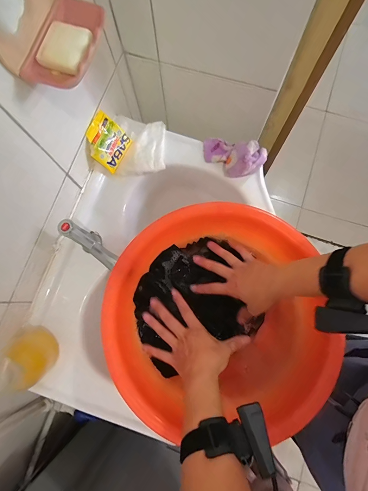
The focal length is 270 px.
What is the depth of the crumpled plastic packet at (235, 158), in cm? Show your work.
Edge pixels: (203, 154), (267, 157)
Physical size ≈ 13.7 cm
Apparent size = √((267 - 203)² + (157 - 154)²) = 64 px
Depth = focal length × physical size / apparent size = 270 × 13.7 / 64 = 57.8 cm
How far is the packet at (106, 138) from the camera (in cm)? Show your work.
Edge pixels: (88, 127), (124, 156)
Physical size ≈ 9.6 cm
Apparent size = √((124 - 88)² + (156 - 127)²) = 46 px
Depth = focal length × physical size / apparent size = 270 × 9.6 / 46 = 56.3 cm
